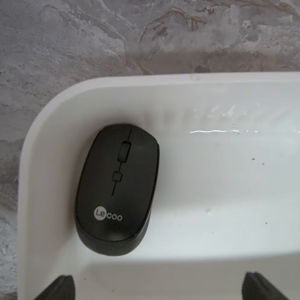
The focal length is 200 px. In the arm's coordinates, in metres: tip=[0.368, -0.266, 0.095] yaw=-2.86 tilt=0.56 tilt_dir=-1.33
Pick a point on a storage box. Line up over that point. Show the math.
Storage box: at (250, 78)
Going straight down, the gripper lands at: (156, 238)
Offset right in the picture ≈ 0.054 m
Offset up in the picture ≈ 0.099 m
Picture right, in the arm's axes = (cos(yaw), sin(yaw)) = (cos(-2.86), sin(-2.86)) = (-0.961, -0.278)
Picture up, in the arm's axes = (-sin(yaw), cos(yaw)) = (0.278, -0.961)
Move = offset right × picture right + offset up × picture up = 0.054 × (-0.961, -0.278) + 0.099 × (0.278, -0.961) = (-0.024, -0.110) m
New position = tip + move = (0.368, -0.266) + (-0.024, -0.110) = (0.344, -0.376) m
Length of the move = √((-0.024)² + (-0.110)²) = 0.113 m
Lined up already (within 0.02 m)? 0.113 ≥ 0.02, so no
